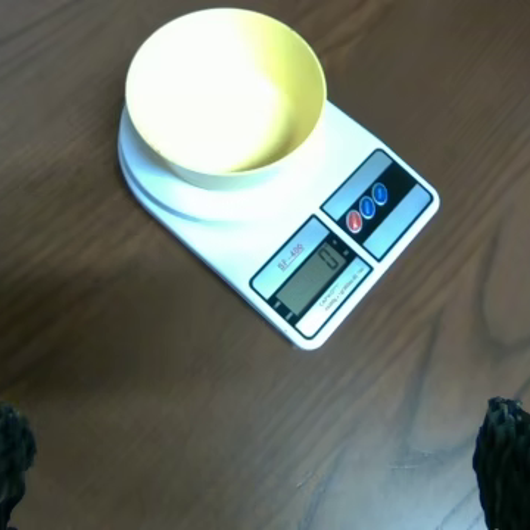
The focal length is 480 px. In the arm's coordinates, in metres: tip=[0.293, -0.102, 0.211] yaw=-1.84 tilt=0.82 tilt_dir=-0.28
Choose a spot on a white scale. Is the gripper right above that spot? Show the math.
White scale: at (302, 236)
Going straight down, the gripper lands at: (250, 442)
Gap right in the picture ≈ 0.033 m
Gap up in the picture ≈ 0.130 m
Picture right, in the arm's axes = (cos(yaw), sin(yaw)) = (cos(-1.84), sin(-1.84)) = (-0.266, -0.964)
Picture up, in the arm's axes = (-sin(yaw), cos(yaw)) = (0.964, -0.266)
Move = gap right × picture right + gap up × picture up = 0.033 × (-0.266, -0.964) + 0.130 × (0.964, -0.266) = (0.117, -0.066) m
New position = tip + move = (0.293, -0.102) + (0.117, -0.066) = (0.410, -0.168) m
Distance to move = √(0.117² + (-0.066)²) = 0.134 m
Lined up (within 0.02 m)? 0.134 ≥ 0.02, so no
